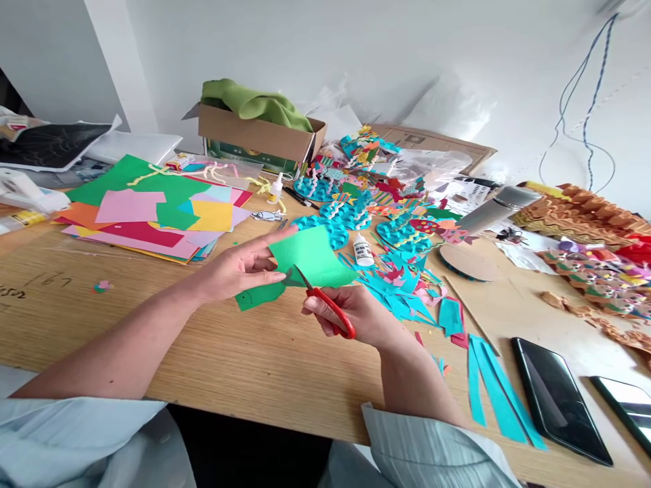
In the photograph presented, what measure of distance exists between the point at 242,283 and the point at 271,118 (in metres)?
0.57

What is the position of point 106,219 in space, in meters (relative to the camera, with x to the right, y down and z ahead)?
(-0.390, -0.059, 0.312)

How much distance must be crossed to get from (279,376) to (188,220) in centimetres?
37.4

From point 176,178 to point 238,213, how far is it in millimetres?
213

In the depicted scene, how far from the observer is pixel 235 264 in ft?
0.73

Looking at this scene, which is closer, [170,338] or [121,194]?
[170,338]

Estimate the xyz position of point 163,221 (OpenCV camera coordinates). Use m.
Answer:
(-0.311, -0.057, 0.357)

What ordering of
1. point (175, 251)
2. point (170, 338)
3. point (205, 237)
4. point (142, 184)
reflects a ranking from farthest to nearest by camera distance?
1. point (142, 184)
2. point (205, 237)
3. point (175, 251)
4. point (170, 338)

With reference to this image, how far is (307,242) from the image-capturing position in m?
0.31

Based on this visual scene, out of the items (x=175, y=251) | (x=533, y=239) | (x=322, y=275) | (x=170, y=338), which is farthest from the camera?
(x=533, y=239)

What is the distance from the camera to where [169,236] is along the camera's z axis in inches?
13.28

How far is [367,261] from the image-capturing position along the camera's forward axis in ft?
1.50

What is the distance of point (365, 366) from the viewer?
0.31 metres

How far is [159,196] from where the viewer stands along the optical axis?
1.313 feet

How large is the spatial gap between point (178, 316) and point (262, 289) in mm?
97

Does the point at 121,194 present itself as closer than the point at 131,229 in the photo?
No

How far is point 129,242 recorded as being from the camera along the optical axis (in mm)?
300

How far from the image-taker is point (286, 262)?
26.2cm

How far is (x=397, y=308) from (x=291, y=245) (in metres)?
0.26

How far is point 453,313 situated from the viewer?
442 millimetres

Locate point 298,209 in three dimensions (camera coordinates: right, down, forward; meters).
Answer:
(-0.073, -0.120, 0.548)

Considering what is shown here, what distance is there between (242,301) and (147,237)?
0.802 ft

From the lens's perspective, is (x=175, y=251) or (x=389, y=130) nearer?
(x=175, y=251)
